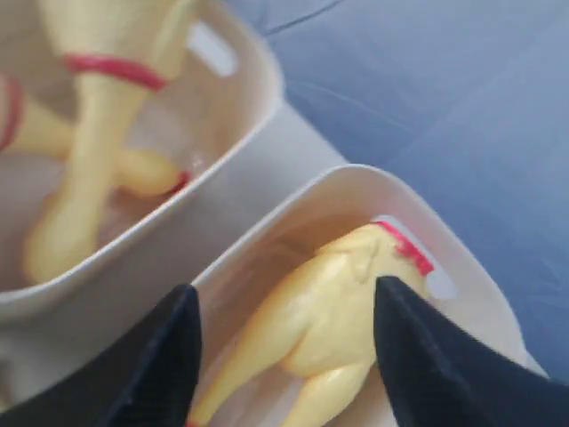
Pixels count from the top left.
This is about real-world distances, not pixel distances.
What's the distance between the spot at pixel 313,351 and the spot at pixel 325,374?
0.8 inches.
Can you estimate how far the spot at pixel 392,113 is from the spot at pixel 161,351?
20.9 inches.
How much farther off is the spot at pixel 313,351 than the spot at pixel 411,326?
7.4 inches.
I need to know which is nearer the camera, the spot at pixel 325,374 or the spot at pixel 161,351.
The spot at pixel 161,351.
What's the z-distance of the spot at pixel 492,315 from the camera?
11.8 inches.
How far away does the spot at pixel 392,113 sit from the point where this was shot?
22.7 inches.
